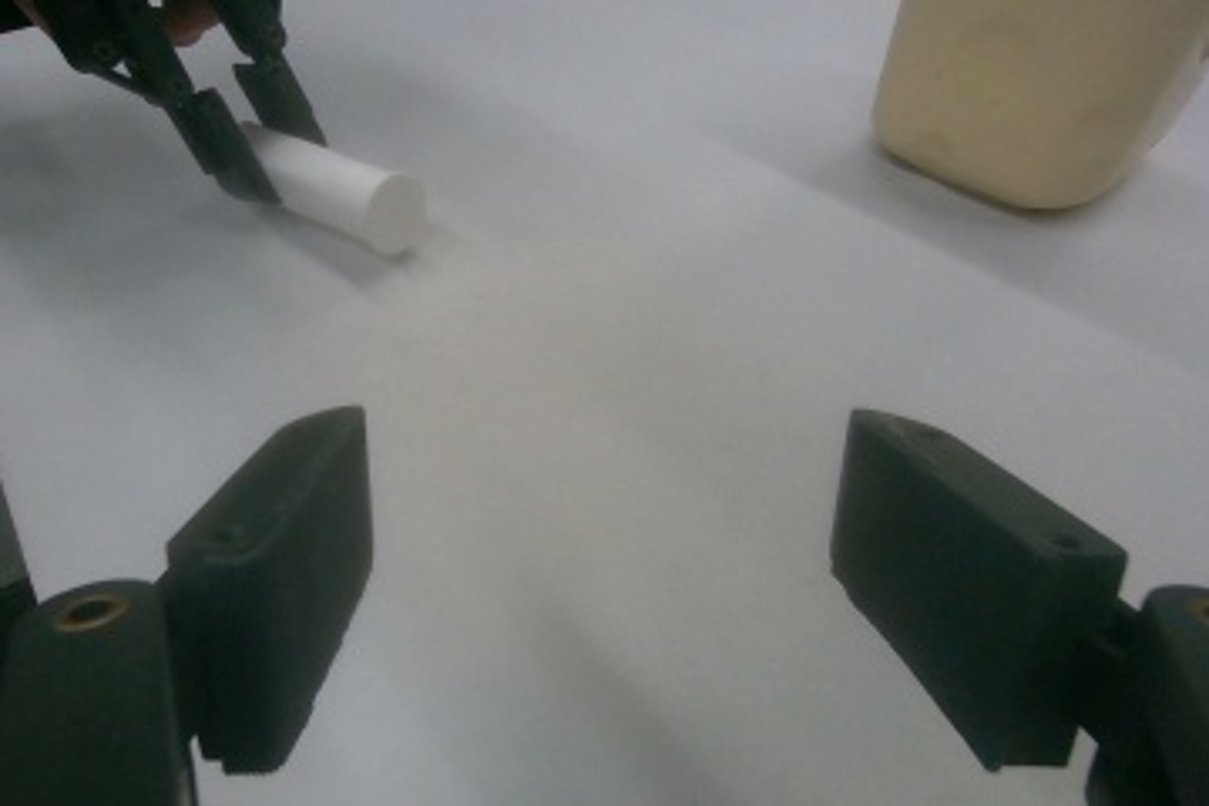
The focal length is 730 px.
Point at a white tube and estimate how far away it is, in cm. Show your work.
Position in the image: (347, 193)
Edges: (267, 171), (422, 224)
Size in pixels = sqrt((422 - 267)^2 + (224 - 171)^2) = 164 px
True size: about 5.8 cm
Distance = focal length * true size / size in pixels = 730 * 5.8 / 164 = 25.8 cm
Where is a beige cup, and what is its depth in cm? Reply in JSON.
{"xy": [1032, 88], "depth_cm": 22.3}
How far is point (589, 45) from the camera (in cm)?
36.1
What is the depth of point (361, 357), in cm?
22.3
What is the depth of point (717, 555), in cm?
17.4
